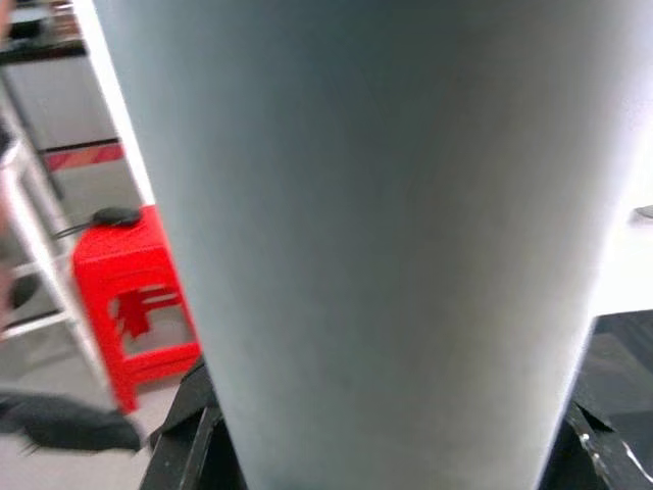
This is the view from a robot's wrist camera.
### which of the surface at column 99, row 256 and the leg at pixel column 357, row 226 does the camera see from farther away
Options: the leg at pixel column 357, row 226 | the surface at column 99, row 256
the surface at column 99, row 256

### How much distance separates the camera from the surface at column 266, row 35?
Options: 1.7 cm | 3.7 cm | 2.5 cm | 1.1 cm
3.7 cm

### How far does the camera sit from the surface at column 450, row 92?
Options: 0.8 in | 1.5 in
1.5 in

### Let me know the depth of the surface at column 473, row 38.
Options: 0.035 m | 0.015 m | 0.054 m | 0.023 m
0.035 m

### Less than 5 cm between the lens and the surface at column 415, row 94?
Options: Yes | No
Yes

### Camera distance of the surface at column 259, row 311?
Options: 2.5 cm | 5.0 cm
5.0 cm

